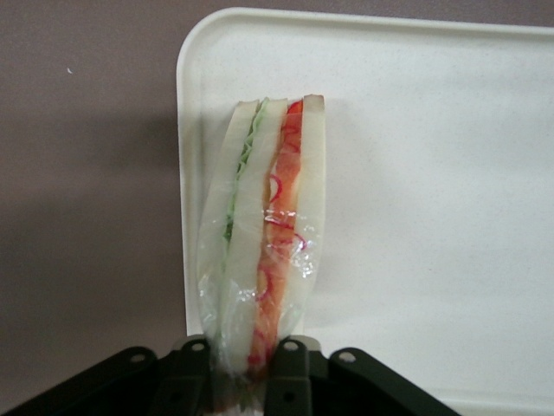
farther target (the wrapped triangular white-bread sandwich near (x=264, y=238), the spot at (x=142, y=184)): The spot at (x=142, y=184).
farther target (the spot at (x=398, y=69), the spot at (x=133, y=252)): The spot at (x=133, y=252).
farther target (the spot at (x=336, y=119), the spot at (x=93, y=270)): The spot at (x=93, y=270).
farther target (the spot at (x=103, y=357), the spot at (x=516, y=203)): The spot at (x=103, y=357).
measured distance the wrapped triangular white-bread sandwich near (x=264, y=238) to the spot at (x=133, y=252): 13.3 centimetres.
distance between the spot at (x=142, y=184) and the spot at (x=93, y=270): 7.8 centimetres.
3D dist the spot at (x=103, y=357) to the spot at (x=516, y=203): 31.7 centimetres.
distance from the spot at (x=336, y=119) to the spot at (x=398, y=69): 4.3 centimetres.
